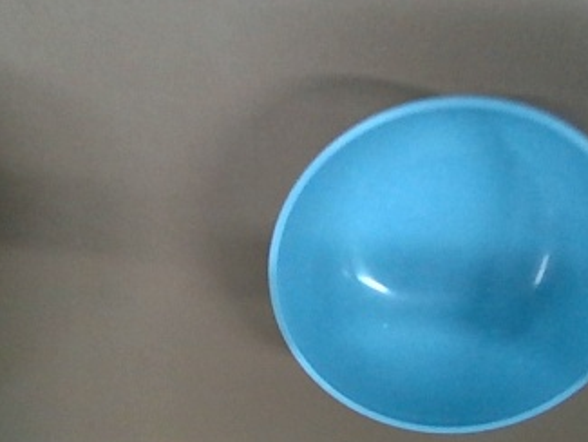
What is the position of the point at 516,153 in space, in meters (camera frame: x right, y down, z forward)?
(0.088, -0.027, 0.277)

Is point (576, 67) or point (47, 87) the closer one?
point (576, 67)

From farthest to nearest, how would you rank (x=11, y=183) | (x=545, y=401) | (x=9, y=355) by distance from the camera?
1. (x=9, y=355)
2. (x=11, y=183)
3. (x=545, y=401)

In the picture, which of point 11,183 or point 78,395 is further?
point 78,395

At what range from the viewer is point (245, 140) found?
0.300 m

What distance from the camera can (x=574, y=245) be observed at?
0.279 metres

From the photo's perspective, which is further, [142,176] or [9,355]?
[9,355]

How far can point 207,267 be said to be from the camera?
32.5 cm

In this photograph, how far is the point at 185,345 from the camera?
34.2 centimetres

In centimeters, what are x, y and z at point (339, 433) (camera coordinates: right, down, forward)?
(2.3, 10.8, 35.3)

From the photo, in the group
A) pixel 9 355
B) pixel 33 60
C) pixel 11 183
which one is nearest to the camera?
pixel 33 60

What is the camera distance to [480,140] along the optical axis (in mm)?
280

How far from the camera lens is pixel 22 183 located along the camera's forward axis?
0.318m

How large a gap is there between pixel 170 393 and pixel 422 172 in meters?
0.170

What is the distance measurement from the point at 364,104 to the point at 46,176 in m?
0.145

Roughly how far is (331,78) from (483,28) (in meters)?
0.063

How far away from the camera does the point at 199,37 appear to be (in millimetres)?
286

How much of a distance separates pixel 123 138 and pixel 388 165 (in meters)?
0.114

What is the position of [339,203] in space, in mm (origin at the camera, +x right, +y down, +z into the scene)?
(19, -7, 293)

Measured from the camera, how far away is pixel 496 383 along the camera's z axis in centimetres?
29.1

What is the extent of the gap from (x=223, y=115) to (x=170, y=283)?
8.6cm

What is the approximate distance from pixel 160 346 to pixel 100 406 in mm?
52

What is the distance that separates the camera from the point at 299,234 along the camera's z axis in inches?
10.92
